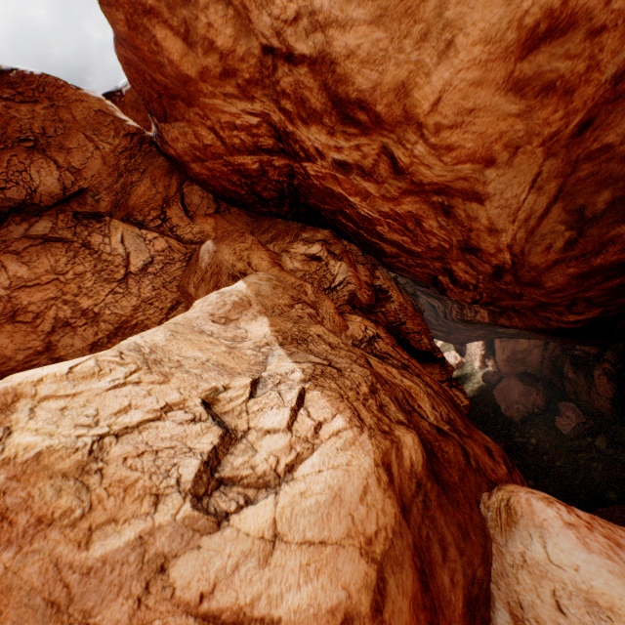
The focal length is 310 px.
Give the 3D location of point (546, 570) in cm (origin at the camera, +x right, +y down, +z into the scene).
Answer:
(346, 382, 462)

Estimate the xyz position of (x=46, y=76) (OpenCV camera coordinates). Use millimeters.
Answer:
(-14290, -12665, 16781)

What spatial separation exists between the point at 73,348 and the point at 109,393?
8.82 m

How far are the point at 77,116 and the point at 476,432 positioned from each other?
78.7 ft

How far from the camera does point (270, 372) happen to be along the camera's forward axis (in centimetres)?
689

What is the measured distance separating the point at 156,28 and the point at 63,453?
39.7ft

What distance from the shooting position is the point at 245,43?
31.2 feet

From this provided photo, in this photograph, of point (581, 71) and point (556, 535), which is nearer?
point (556, 535)

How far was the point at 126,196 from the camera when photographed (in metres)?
16.1

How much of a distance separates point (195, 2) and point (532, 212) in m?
11.5

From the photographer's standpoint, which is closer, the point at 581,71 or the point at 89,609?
the point at 89,609

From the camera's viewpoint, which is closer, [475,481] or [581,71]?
[475,481]

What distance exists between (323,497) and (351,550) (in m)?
0.79

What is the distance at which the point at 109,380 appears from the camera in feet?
20.2

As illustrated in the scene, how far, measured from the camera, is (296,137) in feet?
37.6

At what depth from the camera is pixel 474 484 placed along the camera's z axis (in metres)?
6.40

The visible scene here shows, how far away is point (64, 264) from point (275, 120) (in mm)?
10265

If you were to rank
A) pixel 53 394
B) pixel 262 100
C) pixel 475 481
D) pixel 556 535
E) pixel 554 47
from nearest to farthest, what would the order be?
pixel 556 535, pixel 53 394, pixel 475 481, pixel 554 47, pixel 262 100

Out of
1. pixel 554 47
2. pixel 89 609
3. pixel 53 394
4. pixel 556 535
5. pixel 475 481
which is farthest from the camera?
pixel 554 47

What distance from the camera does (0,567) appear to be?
12.9 ft

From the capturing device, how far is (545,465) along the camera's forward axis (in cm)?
2139

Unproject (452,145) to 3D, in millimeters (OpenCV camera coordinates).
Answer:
(3892, -4625, 8680)

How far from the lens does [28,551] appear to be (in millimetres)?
4055
